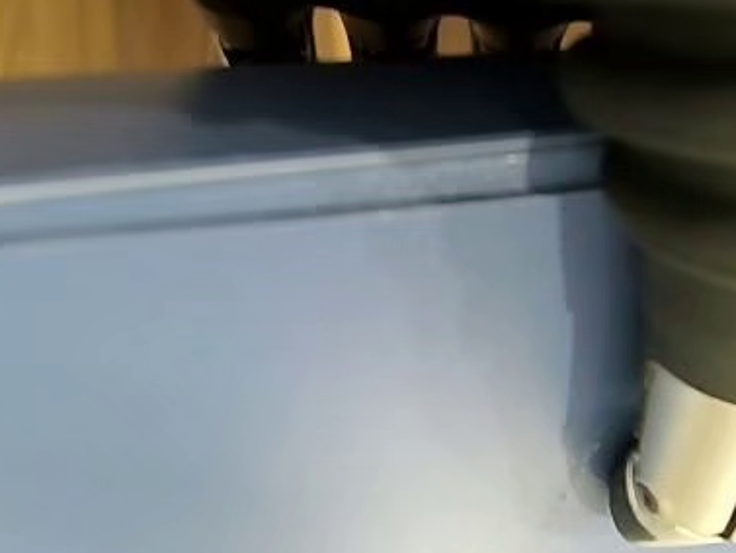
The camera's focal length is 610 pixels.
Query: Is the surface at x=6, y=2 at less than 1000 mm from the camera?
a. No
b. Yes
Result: b. Yes
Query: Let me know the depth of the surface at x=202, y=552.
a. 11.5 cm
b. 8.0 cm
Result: b. 8.0 cm
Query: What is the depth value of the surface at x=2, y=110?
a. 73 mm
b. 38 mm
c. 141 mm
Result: a. 73 mm
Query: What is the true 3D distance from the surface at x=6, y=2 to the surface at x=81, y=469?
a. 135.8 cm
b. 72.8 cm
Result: b. 72.8 cm
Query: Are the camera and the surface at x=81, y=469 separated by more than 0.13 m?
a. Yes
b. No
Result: b. No
